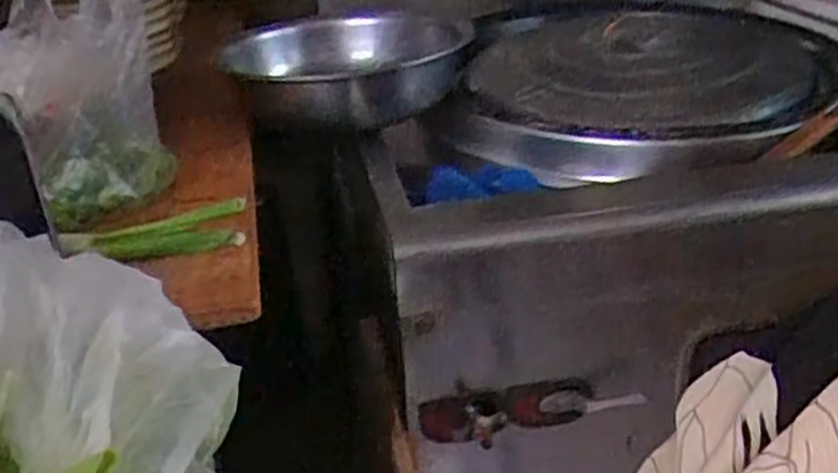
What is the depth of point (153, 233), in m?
0.694
